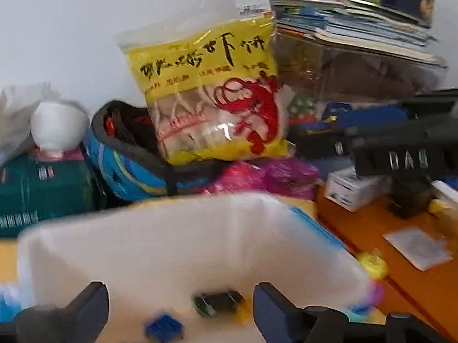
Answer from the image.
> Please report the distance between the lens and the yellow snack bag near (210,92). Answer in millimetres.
548 millimetres or so.
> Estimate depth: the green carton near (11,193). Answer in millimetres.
475 millimetres from the camera.
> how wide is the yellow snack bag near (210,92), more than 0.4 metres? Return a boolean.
false
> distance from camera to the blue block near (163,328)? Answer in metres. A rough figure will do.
About 0.37 metres.
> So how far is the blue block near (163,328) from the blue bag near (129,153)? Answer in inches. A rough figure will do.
Approximately 10 inches.
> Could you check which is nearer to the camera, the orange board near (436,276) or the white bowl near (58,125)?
The orange board sits closer.
